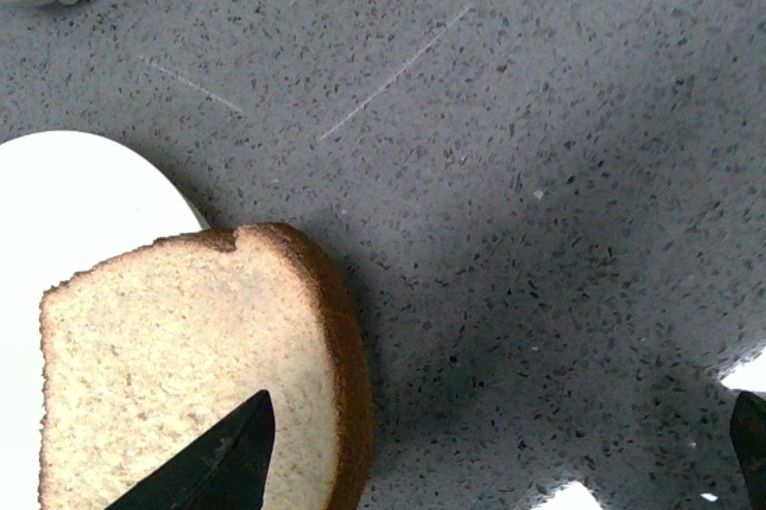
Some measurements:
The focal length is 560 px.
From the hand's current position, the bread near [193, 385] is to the left.
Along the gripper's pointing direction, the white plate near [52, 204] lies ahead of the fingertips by 0.13 m.
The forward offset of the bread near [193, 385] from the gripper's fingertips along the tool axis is 0.05 m.
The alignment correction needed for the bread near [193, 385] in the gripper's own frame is 0.08 m to the left and 0.04 m down.
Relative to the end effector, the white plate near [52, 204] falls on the left.
